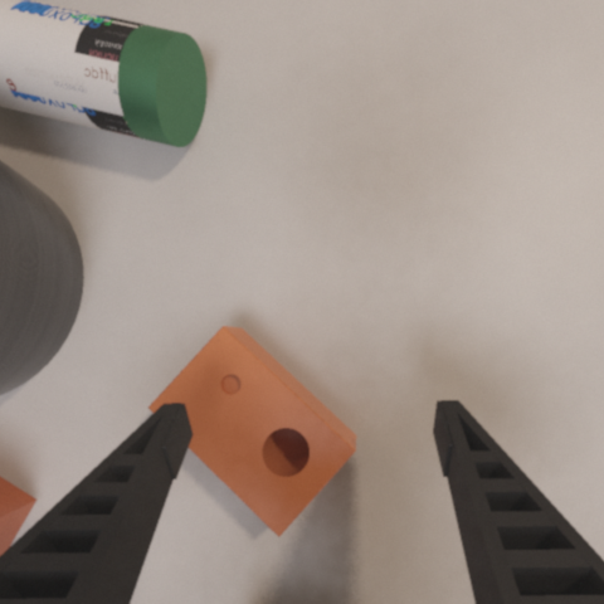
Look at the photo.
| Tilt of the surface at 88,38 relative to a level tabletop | 6 degrees |
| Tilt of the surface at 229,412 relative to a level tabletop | 0 degrees |
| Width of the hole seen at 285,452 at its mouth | 0.017 metres |
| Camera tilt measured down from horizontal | 81 degrees |
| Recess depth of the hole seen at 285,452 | 0.024 metres |
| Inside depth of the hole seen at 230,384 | 0.003 metres |
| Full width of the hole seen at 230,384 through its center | 0.008 metres |
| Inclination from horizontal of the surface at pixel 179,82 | 90 degrees |
